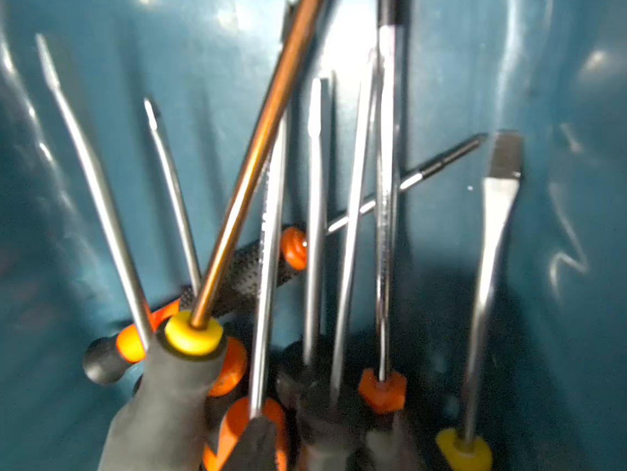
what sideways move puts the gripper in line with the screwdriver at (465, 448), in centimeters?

right: 3.9 cm

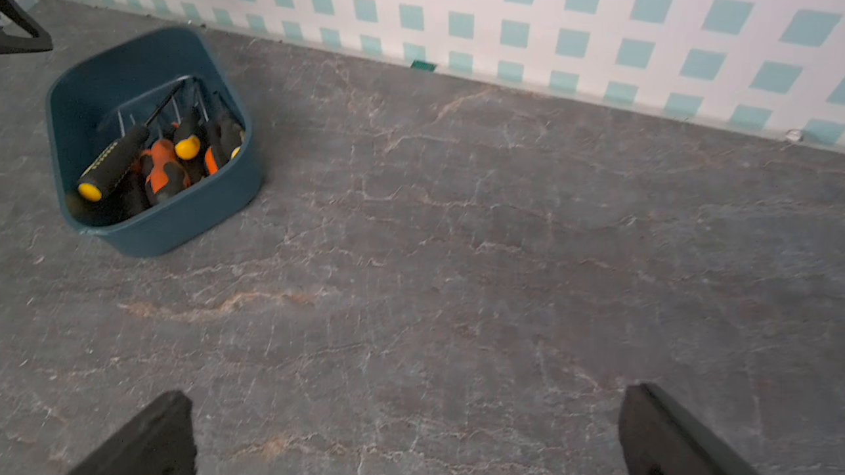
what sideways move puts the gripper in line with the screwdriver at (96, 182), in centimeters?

left: 28.1 cm

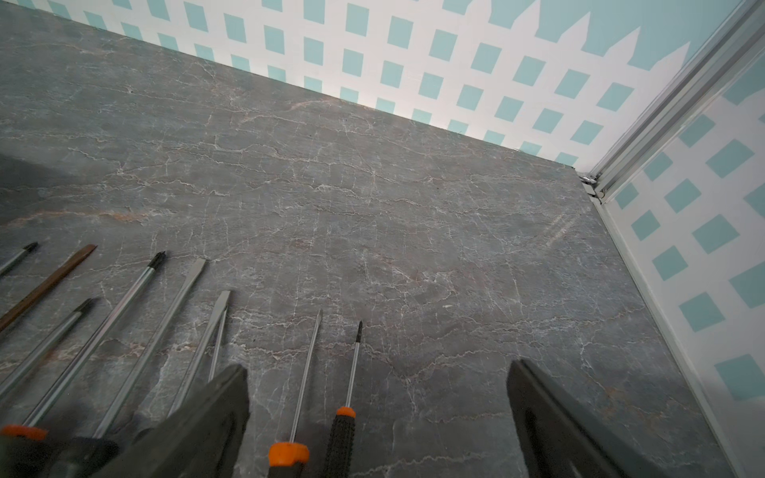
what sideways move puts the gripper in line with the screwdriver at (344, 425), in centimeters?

left: 1.8 cm

